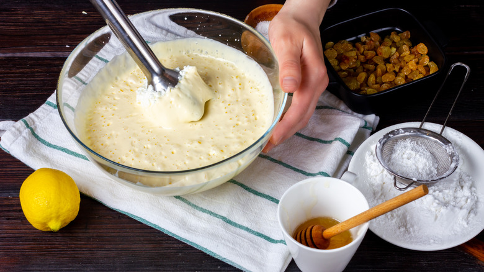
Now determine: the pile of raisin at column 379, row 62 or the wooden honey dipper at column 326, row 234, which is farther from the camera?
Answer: The pile of raisin.
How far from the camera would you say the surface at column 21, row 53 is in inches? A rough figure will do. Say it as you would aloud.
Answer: Thirty-six inches.
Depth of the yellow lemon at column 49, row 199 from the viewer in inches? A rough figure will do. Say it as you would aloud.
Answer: Twenty-eight inches.
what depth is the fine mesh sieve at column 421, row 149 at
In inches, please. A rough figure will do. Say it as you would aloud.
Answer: Thirty inches.
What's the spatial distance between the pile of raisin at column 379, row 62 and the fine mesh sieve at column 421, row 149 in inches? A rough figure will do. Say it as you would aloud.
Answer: Six inches.
